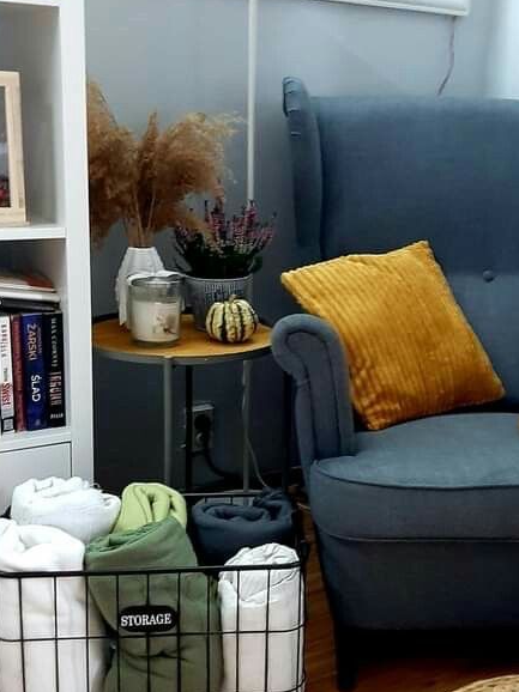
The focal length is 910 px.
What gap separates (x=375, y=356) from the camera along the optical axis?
1.68m

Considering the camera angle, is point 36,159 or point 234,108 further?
point 234,108

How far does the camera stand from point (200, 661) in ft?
4.50

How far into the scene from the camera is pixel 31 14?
1587 millimetres

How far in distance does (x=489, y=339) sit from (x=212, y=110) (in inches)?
31.8

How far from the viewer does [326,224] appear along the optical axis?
2.00 m

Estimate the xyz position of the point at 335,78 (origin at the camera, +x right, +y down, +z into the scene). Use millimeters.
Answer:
(184, -648, 2207)

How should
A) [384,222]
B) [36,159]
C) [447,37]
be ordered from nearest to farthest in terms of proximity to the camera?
[36,159], [384,222], [447,37]

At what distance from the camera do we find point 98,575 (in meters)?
1.33

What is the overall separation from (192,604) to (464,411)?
765 mm

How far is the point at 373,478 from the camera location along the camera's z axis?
143cm

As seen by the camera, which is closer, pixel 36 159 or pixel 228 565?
pixel 228 565

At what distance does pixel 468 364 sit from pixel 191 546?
69 centimetres

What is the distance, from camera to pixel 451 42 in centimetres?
235

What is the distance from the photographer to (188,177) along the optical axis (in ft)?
5.71

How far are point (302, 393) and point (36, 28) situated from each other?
77 cm

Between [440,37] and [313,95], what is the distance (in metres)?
0.42

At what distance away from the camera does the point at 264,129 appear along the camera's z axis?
212cm

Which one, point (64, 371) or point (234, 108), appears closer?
point (64, 371)

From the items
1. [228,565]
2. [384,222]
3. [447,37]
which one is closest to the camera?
[228,565]

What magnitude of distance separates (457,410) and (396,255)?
0.34 meters

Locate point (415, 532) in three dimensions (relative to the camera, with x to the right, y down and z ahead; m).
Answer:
(0.25, 0.30, 1.43)

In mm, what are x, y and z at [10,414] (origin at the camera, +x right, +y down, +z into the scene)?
(-433, 120, 1591)
